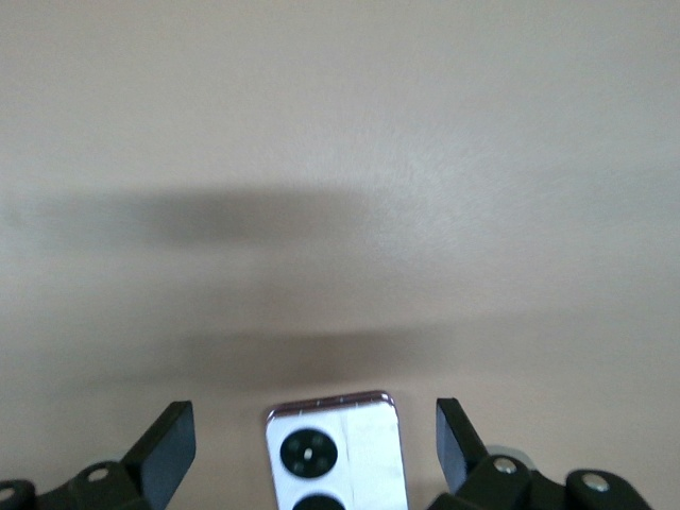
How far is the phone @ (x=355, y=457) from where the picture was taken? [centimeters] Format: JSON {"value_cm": 23.4}
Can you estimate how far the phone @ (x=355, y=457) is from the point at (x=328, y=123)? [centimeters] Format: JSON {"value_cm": 18.6}
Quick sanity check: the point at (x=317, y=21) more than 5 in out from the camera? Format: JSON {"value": true}
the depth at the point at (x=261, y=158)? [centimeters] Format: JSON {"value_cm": 21.7}
